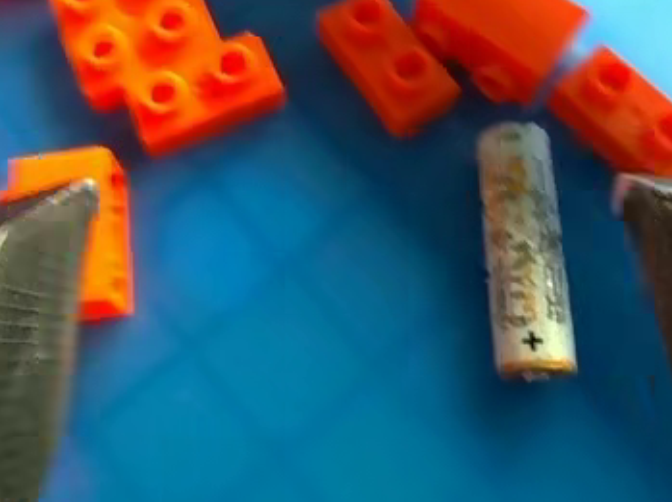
Which way should I slide the picture under the crop box to centre the grey-silver battery @ <530, 304>, left or right?
A: right
B: left
Answer:
B
Is there more horizontal room between the grey-silver battery @ <530, 304> and the left edge of the photo than between it and the right edge?
A: no
B: yes
Answer:
B
